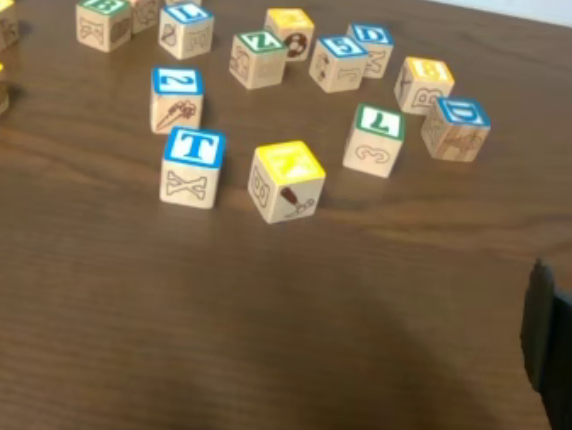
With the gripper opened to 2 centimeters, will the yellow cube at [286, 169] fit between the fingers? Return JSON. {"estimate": false}
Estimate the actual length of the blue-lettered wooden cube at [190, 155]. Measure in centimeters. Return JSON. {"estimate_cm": 4.1}
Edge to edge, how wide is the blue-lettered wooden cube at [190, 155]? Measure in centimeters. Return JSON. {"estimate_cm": 2.9}
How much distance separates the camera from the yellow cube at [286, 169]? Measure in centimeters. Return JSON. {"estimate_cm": 28.6}
